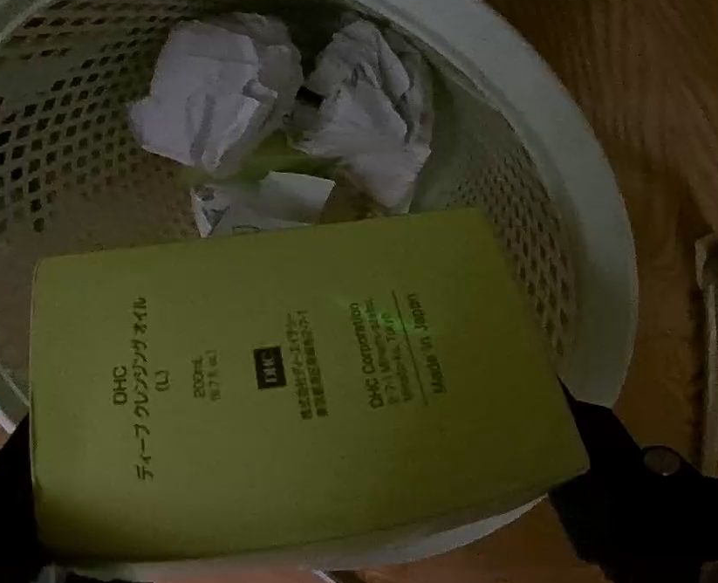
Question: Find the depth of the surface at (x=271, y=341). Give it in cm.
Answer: 8.9

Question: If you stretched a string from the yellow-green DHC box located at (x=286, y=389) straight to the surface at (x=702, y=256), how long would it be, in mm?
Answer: 374

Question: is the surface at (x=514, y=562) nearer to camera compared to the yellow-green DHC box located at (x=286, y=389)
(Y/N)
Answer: N

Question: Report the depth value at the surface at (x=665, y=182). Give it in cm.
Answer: 33.9

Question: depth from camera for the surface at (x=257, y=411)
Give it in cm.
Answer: 8.3

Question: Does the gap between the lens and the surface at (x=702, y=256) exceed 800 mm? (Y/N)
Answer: N

